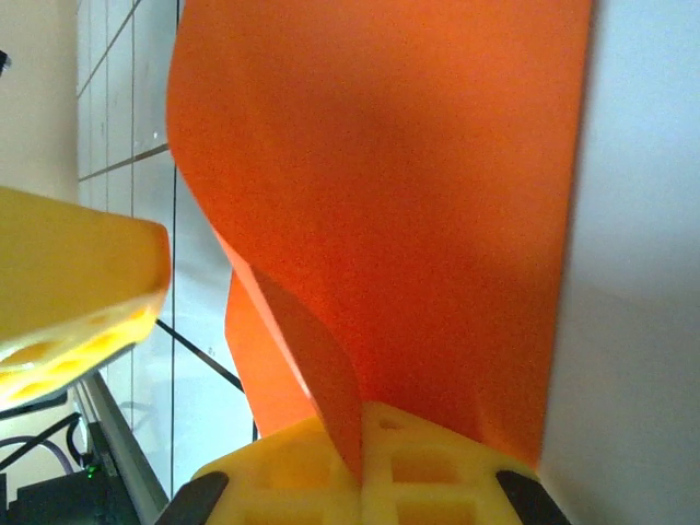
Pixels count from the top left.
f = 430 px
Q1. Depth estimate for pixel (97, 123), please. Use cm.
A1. 41.2 cm.

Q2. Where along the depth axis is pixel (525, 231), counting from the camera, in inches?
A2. 3.0 in.

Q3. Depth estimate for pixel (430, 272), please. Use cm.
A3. 9.0 cm.

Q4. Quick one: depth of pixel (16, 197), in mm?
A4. 79 mm.

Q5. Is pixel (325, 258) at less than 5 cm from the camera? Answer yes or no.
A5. No.

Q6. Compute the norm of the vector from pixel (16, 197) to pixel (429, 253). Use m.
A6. 0.079 m.

